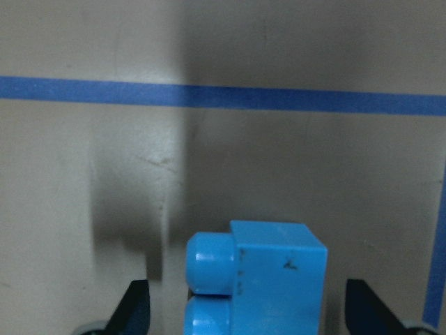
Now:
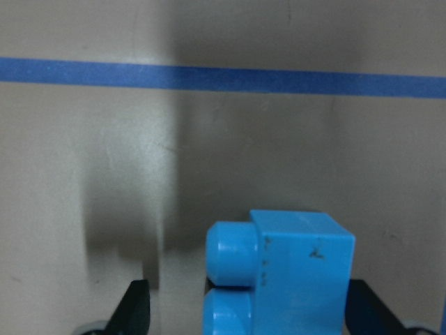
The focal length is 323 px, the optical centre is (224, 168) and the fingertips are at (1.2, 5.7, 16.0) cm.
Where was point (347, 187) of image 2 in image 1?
[324, 199]
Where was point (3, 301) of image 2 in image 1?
out of view
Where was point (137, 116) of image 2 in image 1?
[120, 131]
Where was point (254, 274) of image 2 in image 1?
[231, 284]
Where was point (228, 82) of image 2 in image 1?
[207, 98]
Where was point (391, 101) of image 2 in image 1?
[366, 117]
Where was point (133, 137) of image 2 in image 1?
[117, 151]
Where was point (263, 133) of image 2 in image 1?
[241, 147]
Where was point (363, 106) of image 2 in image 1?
[338, 122]
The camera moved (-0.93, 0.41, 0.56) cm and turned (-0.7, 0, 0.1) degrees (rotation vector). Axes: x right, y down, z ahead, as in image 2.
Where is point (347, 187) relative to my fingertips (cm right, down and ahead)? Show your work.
Same point in image 1: (324, 199)
Lens distortion: small
With the camera's turn undone = (324, 199) rotated by (0.7, 0, -0.1) degrees = (324, 195)
Shift in x = 324 − 347 = -23 px
Pixels from centre = 324 − 224 = 100 px
Depth = (focal length × move right − pixels from centre × move ahead) / shift = (323 × (-0.93) − 100 × 0.56) / (-23) = (-300.39 − 56) / (-23) = -356.39 / (-23) = 15.5 cm
Right of the camera = (x − centre x) × depth / focal length = (347 − 224) × 15.5 / 323 = 5.9 cm
Down from the camera = (y − centre y) × depth / focal length = (187 − 168) × 15.5 / 323 = 0.9 cm
Offset = (right, down, depth) − fingertips = (5.9, 0.9, 15.5) − (1.2, 5.7, 16.0) = (4.7, -4.8, -0.5) cm
Between the fingers? no
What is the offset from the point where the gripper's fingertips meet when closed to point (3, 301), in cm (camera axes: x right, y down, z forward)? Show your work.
Same point in image 1: out of view, so can't triangulate
Depth ≈ 15.2 cm
Right of the camera = (x − centre x) × depth / focal length = (3 − 224) × 15.2 / 323 = -10.4 cm
Down from the camera = (y − centre y) × depth / focal length = (301 − 168) × 15.2 / 323 = 6.3 cm
Offset = (right, down, depth) − fingertips = (-10.4, 6.3, 15.2) − (1.2, 5.7, 16.0) = (-11.6, 0.6, -0.8) cm
Between the fingers? no
